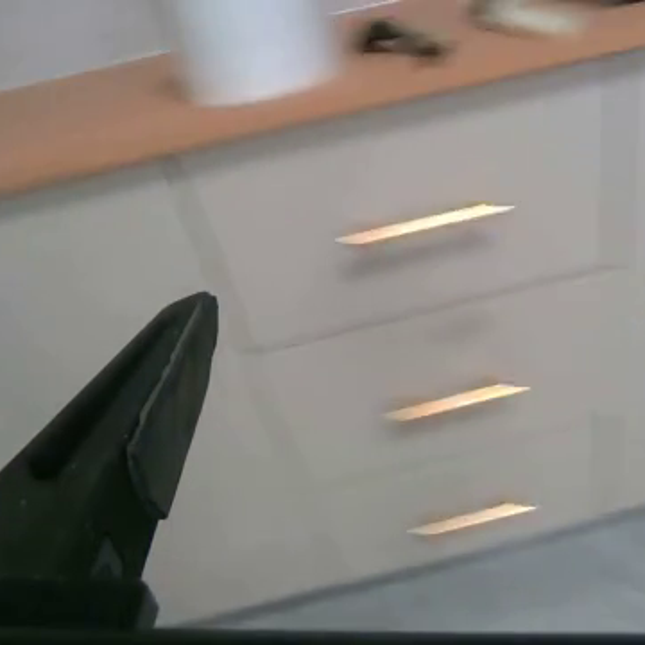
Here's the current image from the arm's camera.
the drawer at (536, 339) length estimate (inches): 16.1
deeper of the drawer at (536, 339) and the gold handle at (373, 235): drawer
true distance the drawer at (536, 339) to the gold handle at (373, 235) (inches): 9.5
